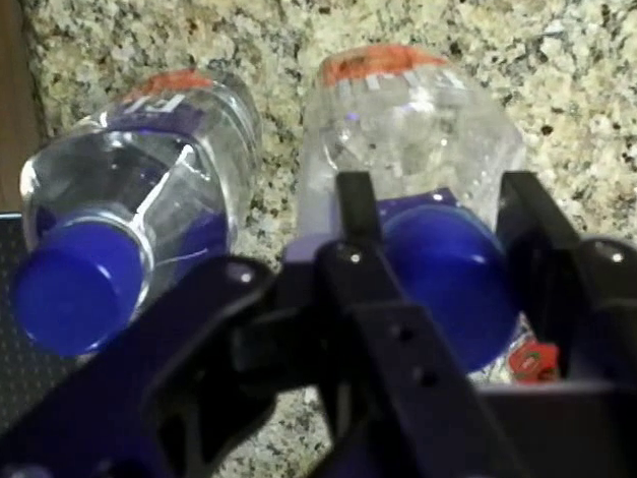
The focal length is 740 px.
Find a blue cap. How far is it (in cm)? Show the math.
Pixel: (79, 280)
Edge pixels: (30, 336), (129, 237)
Size in the image = √((129 − 30)² + (336 − 237)²) = 140 px
Physical size ≈ 3.4 cm
Depth = focal length × physical size ÷ size in the image = 740 × 3.4 ÷ 140 = 18.0 cm
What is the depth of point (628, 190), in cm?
35.7
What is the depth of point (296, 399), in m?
0.39
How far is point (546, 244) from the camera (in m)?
0.14
